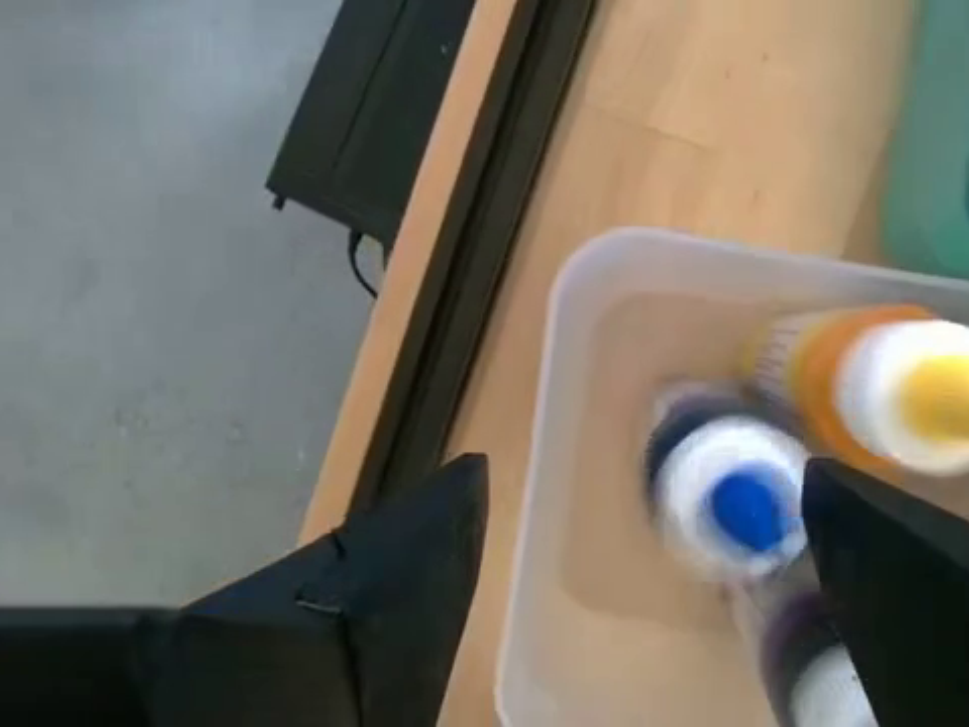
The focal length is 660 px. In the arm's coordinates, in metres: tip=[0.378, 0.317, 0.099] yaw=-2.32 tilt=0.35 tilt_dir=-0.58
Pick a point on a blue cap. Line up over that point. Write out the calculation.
Blue cap: at (754, 517)
Spot straight below the gripper: (642, 469)
Error right in the picture ≈ 0.018 m
Error up in the picture ≈ -0.006 m
Picture right, in the arm's axes = (cos(yaw), sin(yaw)) = (cos(-2.32), sin(-2.32)) = (-0.681, -0.732)
Picture up, in the arm's axes = (-sin(yaw), cos(yaw)) = (0.732, -0.681)
Move = error right * picture right + error up * picture up = 0.018 * (-0.681, -0.732) + (-0.006) * (0.732, -0.681) = (-0.017, -0.009) m
Target = tip + move = (0.378, 0.317) + (-0.017, -0.009) = (0.361, 0.308) m
Distance to move = sqrt((-0.017)^2 + (-0.009)^2) = 0.019 m
Lined up to begin with (within 0.02 m)? 0.019 < 0.02, so yes
